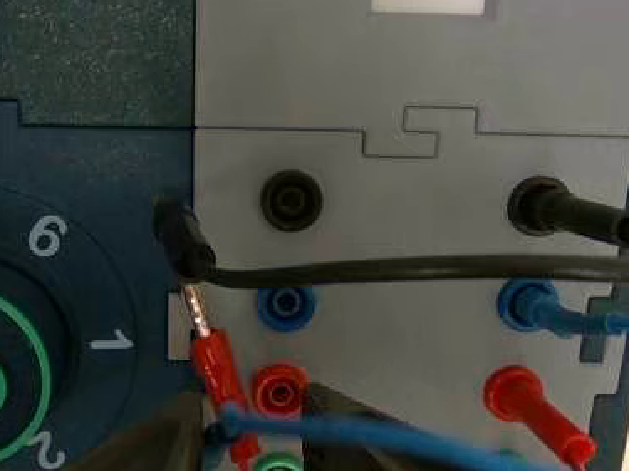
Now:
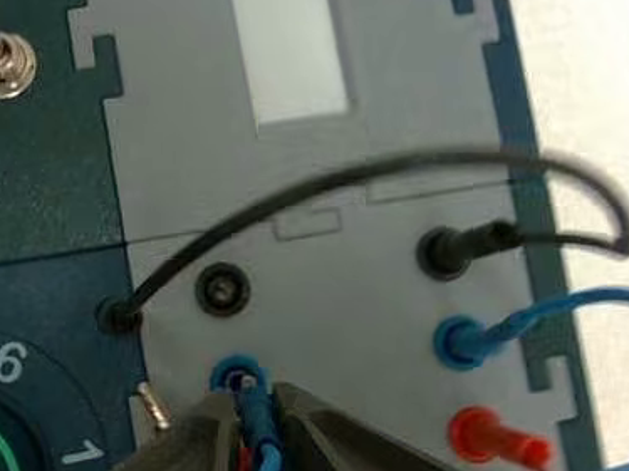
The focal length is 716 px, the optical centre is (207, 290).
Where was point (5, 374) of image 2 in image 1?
[41, 248]
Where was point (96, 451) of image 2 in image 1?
[126, 342]
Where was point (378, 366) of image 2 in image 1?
[434, 309]
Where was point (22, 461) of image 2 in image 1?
[51, 350]
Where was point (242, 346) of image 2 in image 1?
[301, 265]
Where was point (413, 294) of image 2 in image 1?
[493, 242]
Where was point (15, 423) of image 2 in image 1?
[47, 304]
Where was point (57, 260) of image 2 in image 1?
[114, 133]
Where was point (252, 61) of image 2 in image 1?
out of view
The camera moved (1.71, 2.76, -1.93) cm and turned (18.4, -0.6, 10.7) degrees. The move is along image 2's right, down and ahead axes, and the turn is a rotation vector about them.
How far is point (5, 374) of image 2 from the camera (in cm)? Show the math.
Same point in image 1: (41, 248)
Lens distortion: small
Corrected for the turn = (41, 248) rotated by (-18.4, 0.6, -10.7) degrees = (59, 514)
Parallax in y = 514 − 374 = 140 px
Pixels from centre = 514 − 290 = 224 px
Depth = (focal length × move down − pixels from centre × move ahead) / parallax = (716 × 2.76 − 224 × (-1.93)) / 140 = (1976.16 − (-432.32)) / 140 = 2408.48 / 140 = 17.2 cm
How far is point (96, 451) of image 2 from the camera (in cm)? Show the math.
Same point in image 1: (126, 342)
Lens distortion: small
Corrected for the turn = (126, 342) rotated by (-18.4, 0.6, -10.7) degrees = (162, 601)
Parallax in y = 601 − 451 = 150 px
Pixels from centre = 601 − 290 = 311 px
Depth = (focal length × move down − pixels from centre × move ahead) / parallax = (716 × 2.76 − 311 × (-1.93)) / 150 = (1976.16 − (-600.23)) / 150 = 2576.39 / 150 = 17.2 cm
